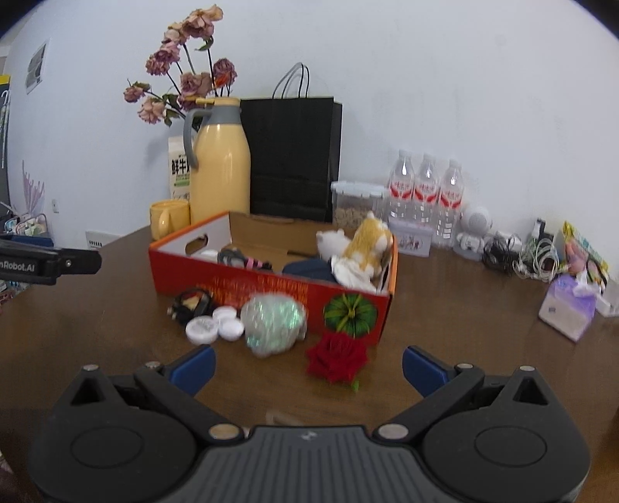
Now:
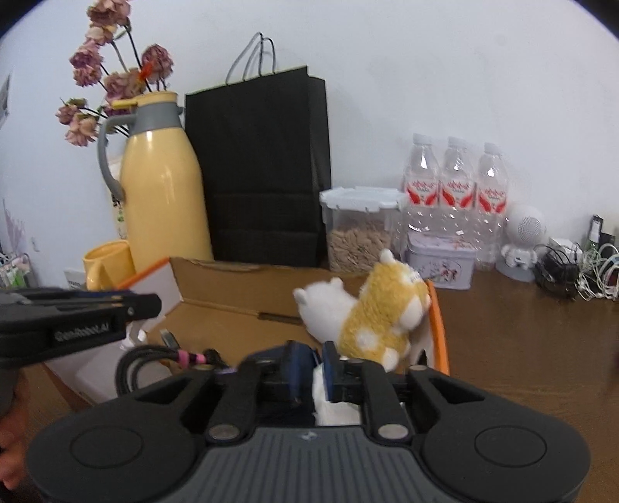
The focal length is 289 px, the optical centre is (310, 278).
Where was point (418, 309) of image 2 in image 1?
[385, 241]
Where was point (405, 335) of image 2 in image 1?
[378, 258]
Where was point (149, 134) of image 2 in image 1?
[218, 126]
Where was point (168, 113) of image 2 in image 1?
[233, 114]
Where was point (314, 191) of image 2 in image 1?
[327, 181]
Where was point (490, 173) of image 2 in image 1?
[452, 181]
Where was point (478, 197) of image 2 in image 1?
[440, 196]
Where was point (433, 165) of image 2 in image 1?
[410, 172]
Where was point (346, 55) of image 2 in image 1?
[359, 86]
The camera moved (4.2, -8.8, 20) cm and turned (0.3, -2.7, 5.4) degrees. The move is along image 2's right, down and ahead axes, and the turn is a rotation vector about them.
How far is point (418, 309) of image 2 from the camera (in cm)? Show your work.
Same point in image 1: (385, 241)
Lens distortion: too large to triangulate
Estimated depth ≈ 20.9 cm
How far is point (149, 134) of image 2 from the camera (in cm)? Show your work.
Same point in image 1: (218, 126)
Lens distortion: too large to triangulate
Estimated depth ≈ 33.0 cm
